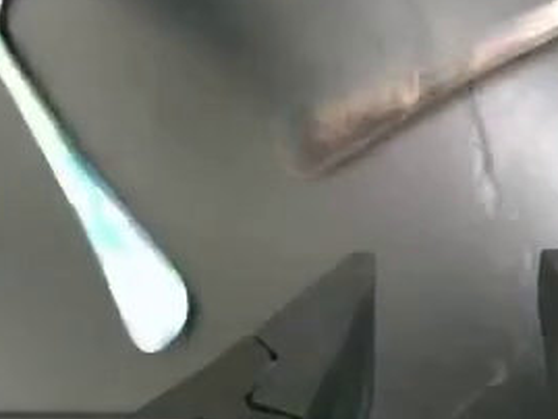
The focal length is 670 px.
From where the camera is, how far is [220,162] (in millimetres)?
207

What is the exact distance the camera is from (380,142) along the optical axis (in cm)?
18.9

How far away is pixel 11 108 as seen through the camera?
0.792 ft

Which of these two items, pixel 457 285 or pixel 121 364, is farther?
pixel 121 364

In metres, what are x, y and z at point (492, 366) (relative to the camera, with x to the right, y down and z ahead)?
(0.054, 0.040, 0.167)

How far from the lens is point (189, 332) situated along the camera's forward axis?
0.661 ft

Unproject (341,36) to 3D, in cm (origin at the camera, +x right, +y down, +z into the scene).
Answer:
(1.9, -5.2, 19.9)

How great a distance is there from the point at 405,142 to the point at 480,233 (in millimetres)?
33

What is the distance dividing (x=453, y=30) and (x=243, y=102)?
67 millimetres

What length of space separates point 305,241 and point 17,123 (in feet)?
0.365

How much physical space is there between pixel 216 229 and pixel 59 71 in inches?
3.24

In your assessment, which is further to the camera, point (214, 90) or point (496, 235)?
point (214, 90)

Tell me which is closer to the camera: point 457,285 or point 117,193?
point 457,285

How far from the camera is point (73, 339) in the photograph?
0.708 ft

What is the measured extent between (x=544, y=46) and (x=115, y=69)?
0.136 m

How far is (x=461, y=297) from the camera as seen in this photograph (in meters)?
0.173

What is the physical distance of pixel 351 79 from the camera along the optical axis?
19.5cm

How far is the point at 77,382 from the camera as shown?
21.3 cm

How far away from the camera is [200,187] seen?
208 mm

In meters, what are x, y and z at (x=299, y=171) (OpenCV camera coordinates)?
(0.007, -0.011, 0.197)
